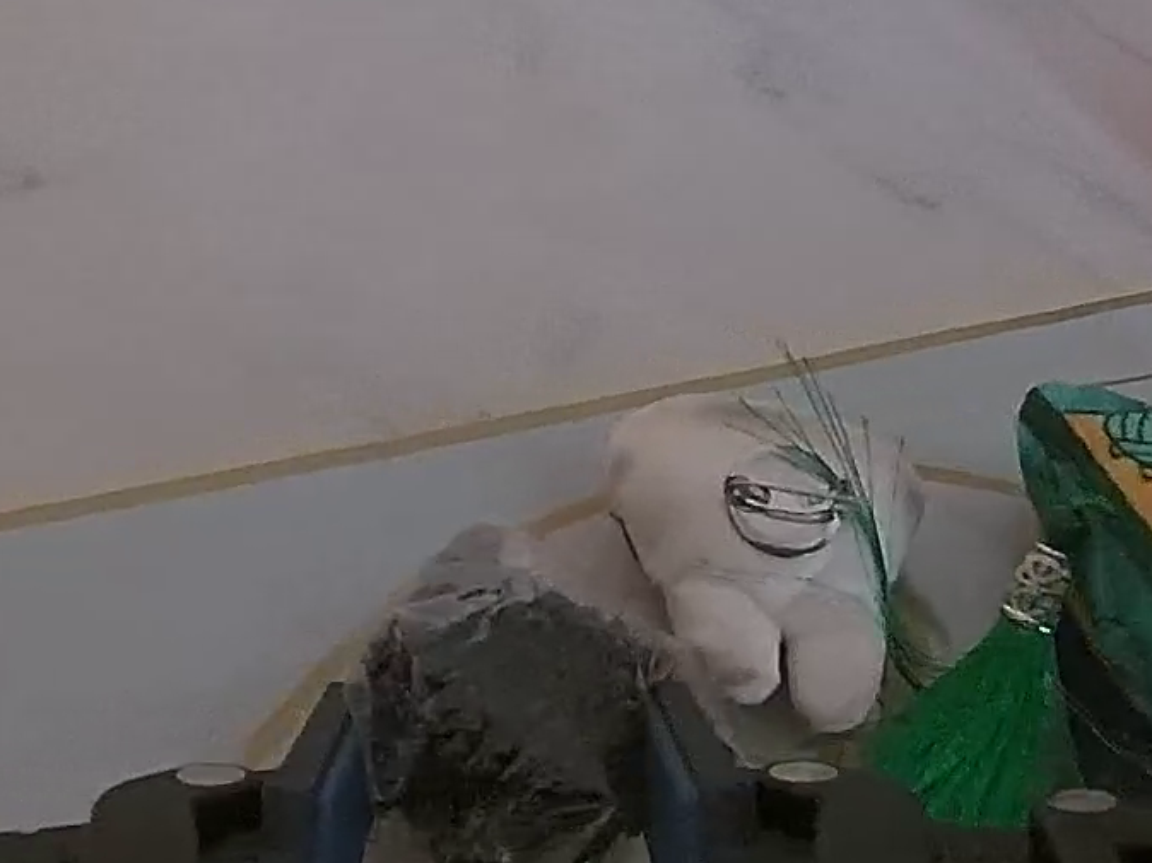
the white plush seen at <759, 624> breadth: 3.1 cm
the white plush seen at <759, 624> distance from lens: 18.4 cm
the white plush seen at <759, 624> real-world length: 5.9 cm
